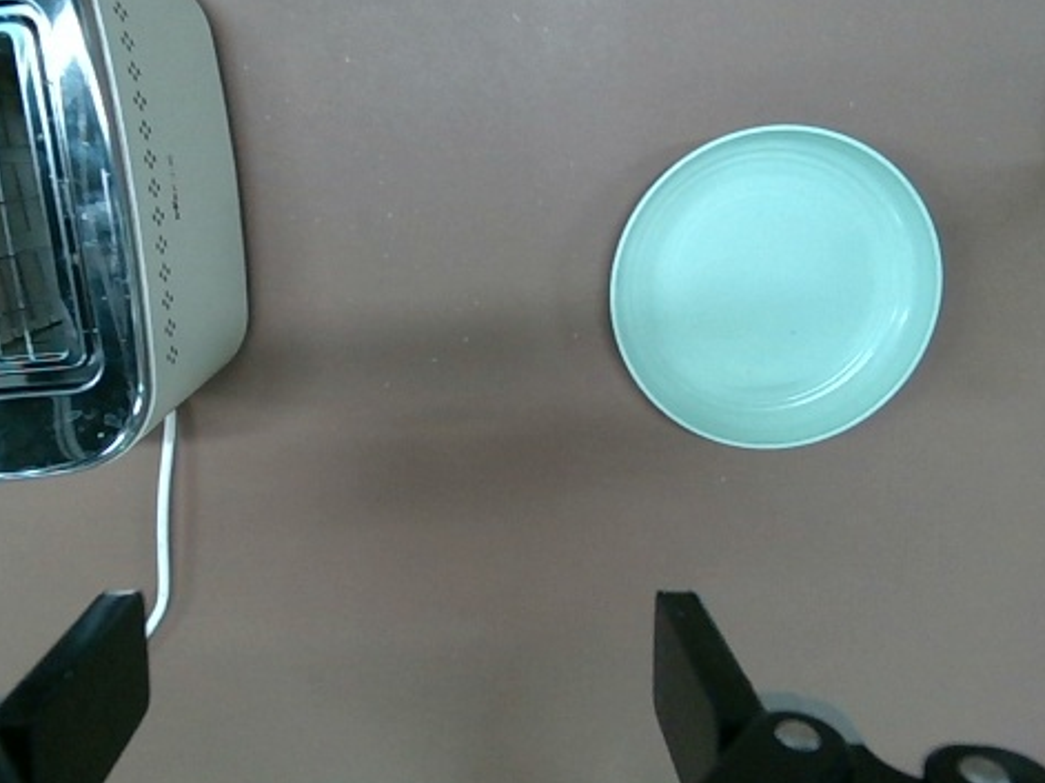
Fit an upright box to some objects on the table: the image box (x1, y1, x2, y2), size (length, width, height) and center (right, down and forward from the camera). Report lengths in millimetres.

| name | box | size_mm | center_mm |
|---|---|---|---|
| mint green plate | [610, 124, 943, 448] | [194, 193, 18] | [153, -64, 541] |

